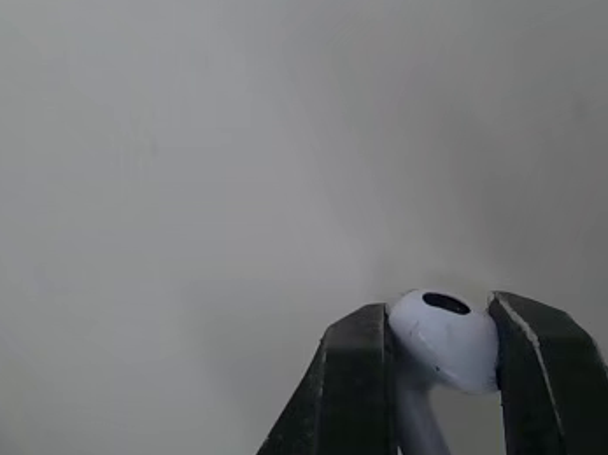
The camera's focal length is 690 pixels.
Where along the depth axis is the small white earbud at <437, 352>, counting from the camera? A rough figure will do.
Looks like 9 cm.
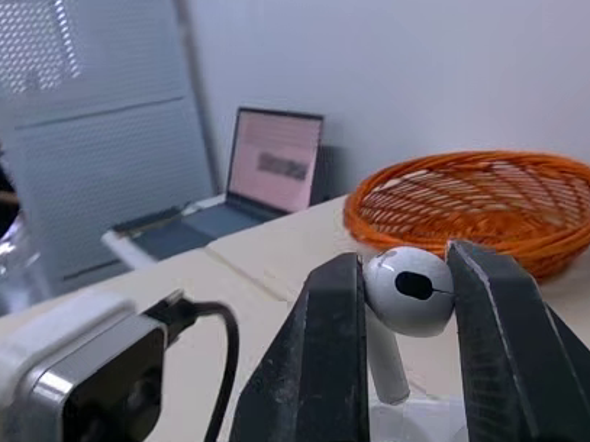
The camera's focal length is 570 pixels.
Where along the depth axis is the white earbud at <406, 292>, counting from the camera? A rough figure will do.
Looks like 10 cm.
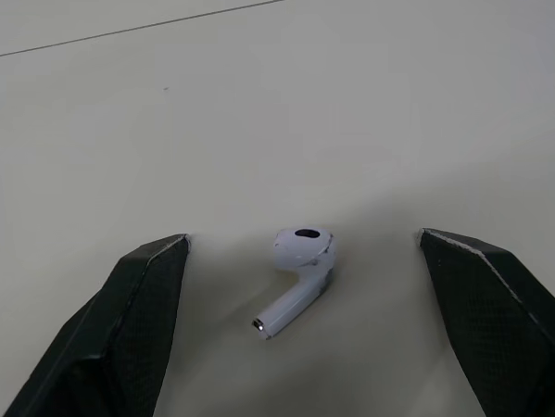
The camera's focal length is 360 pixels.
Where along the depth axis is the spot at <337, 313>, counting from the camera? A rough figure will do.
Looks like 9 cm.
